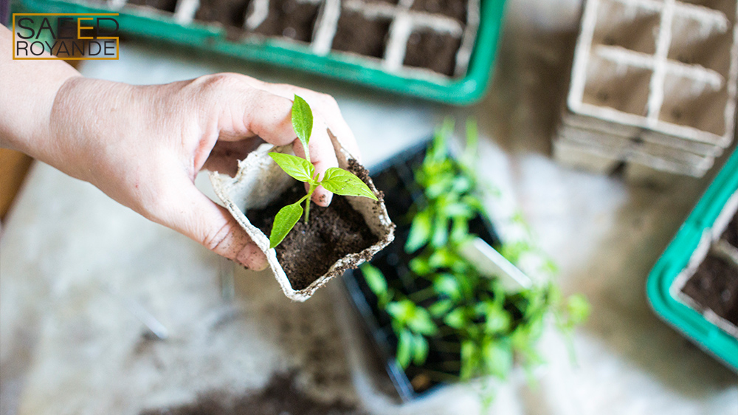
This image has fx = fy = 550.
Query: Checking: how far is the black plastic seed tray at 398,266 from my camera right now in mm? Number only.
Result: 422
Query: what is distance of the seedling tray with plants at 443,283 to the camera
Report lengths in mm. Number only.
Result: 369
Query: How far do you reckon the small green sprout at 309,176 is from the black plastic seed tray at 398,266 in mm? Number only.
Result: 218
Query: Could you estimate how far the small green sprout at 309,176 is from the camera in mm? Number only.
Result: 217
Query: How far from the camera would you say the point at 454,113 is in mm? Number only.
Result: 510
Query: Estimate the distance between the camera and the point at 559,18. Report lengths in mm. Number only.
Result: 531
